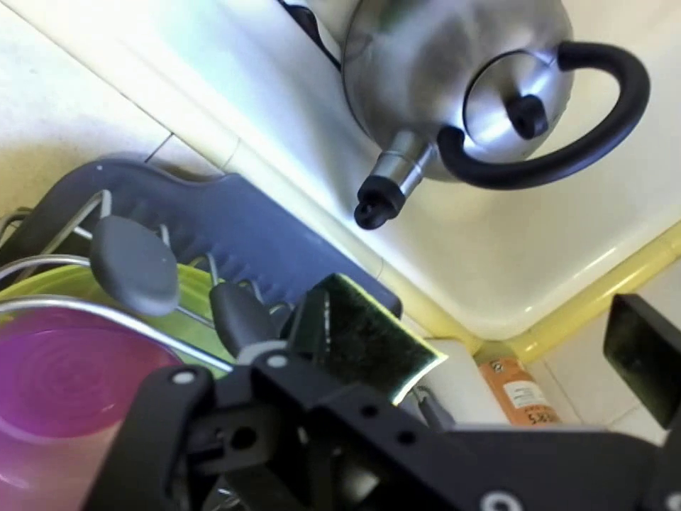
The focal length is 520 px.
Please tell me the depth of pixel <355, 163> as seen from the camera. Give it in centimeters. Depth: 47.5 cm.
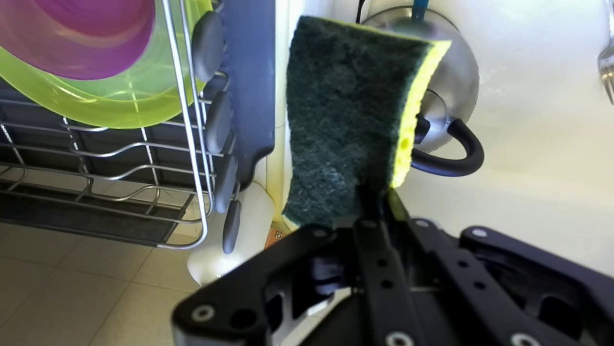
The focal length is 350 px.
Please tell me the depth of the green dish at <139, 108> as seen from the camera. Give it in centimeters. Depth: 33.7 cm.
